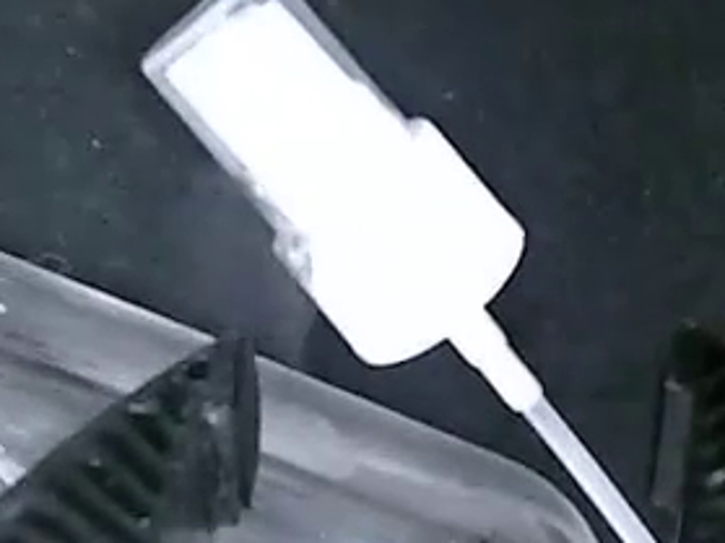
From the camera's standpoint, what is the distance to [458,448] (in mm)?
157

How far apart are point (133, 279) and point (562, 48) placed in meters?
0.06

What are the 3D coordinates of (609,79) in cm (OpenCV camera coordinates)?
(2.8, -2.2, 13.2)

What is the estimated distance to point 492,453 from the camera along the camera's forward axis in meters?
0.16

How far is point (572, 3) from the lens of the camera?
128mm

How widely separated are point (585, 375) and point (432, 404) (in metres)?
0.02

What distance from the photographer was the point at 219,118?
0.12 m

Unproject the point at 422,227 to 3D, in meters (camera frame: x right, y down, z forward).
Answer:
(0.006, -0.005, 0.125)

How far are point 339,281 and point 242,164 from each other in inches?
0.64

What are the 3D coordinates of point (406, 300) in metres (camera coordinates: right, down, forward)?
(0.005, 0.003, 0.127)

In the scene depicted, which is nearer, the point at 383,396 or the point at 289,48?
the point at 289,48

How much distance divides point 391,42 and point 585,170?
28 mm

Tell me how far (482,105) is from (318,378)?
1.74 inches

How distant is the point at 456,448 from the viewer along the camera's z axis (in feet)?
0.52

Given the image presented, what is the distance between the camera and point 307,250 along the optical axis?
126mm

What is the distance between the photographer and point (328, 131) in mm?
123

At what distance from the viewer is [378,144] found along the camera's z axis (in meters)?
0.12

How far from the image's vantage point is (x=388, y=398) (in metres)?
0.16
